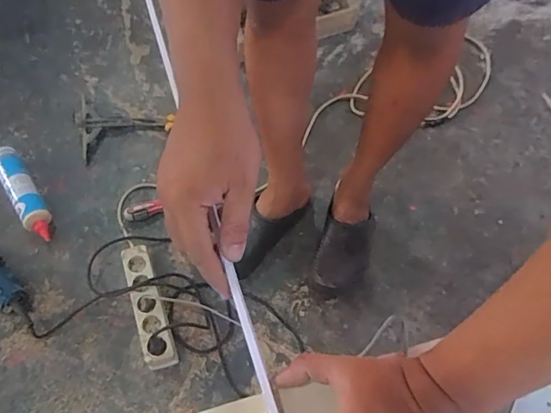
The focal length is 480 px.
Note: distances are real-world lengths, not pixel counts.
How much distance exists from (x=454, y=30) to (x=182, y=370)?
0.74m

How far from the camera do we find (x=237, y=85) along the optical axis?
388mm

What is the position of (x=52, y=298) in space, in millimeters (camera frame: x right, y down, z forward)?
(-486, 200, 975)

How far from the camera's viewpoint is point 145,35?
138.6 cm

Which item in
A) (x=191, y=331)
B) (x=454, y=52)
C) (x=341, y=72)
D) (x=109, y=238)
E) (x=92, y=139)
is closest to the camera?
(x=454, y=52)

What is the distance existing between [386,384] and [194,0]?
12.71 inches

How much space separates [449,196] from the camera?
3.894 ft

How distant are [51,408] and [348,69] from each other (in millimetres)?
1120

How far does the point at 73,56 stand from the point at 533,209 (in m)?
1.23

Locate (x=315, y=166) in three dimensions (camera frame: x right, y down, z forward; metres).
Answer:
(0.090, -0.092, 1.215)

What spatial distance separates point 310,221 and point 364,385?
0.78 m

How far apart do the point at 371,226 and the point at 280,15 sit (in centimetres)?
53.8

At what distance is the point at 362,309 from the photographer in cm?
103.5

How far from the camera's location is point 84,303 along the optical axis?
973 mm

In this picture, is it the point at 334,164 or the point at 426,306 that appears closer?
the point at 426,306

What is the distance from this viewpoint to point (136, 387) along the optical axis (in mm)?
907

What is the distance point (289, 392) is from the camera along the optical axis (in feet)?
1.30

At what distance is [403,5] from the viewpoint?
0.64 meters

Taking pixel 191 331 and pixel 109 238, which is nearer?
pixel 191 331

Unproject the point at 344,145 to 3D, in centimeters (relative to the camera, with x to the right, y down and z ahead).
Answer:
(16.1, -14.2, 124.0)

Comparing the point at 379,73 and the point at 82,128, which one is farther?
the point at 82,128

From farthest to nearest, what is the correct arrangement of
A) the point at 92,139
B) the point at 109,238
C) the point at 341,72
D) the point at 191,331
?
the point at 341,72 → the point at 92,139 → the point at 109,238 → the point at 191,331

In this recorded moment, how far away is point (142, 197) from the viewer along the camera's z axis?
3.627 feet
